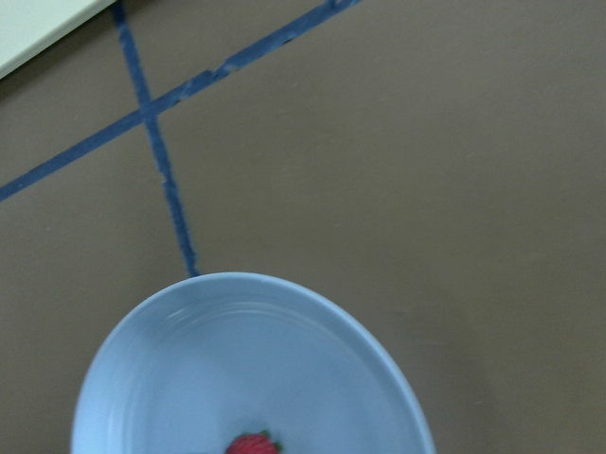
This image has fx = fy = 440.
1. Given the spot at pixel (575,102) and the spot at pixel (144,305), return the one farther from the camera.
the spot at pixel (144,305)
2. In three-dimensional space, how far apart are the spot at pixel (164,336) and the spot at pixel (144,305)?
around 2.5 cm
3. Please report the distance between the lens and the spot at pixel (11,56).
around 31.0 cm
